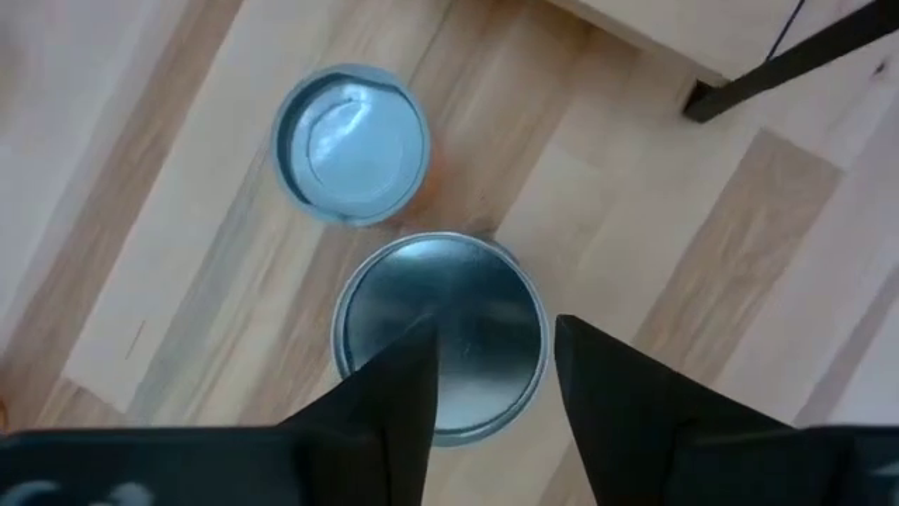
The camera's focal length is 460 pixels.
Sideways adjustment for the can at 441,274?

Left by 1.5 centimetres.

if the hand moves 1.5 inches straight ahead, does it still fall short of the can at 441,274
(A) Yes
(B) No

(A)

